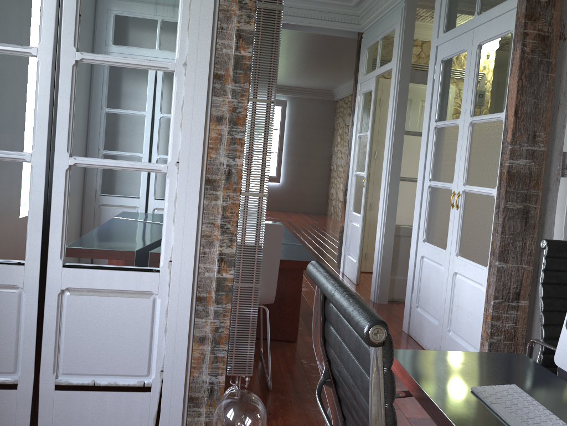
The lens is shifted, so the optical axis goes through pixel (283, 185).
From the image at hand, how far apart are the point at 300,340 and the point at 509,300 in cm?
161

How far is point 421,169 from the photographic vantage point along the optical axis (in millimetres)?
3733

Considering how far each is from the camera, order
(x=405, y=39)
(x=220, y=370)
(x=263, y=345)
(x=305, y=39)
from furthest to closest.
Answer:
(x=305, y=39) → (x=405, y=39) → (x=263, y=345) → (x=220, y=370)

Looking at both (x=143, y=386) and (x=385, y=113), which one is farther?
(x=385, y=113)

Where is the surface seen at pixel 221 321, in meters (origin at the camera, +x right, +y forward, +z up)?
(-0.27, 2.14, -0.59)

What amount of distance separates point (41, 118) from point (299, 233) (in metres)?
6.69

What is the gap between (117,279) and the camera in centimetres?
209

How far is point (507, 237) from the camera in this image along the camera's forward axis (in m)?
2.20

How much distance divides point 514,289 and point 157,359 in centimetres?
162

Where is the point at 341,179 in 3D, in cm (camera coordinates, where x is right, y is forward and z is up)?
(129, 1091, 14)

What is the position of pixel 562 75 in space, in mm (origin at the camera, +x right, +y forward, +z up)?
(1269, 2231, 501)

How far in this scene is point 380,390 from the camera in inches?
28.3

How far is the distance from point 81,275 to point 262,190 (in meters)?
0.84

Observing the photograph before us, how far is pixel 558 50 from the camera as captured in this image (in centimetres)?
222

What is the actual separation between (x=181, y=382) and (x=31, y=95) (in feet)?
4.50

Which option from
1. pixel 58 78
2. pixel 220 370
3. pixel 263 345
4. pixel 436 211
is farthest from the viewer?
pixel 436 211

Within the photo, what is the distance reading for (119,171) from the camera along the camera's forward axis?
6.82ft

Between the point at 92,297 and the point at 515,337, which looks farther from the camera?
the point at 515,337

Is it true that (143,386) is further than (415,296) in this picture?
No

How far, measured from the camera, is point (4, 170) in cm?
202

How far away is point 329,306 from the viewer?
1.07m

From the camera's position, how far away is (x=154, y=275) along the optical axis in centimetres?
211

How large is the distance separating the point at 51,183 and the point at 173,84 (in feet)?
2.13
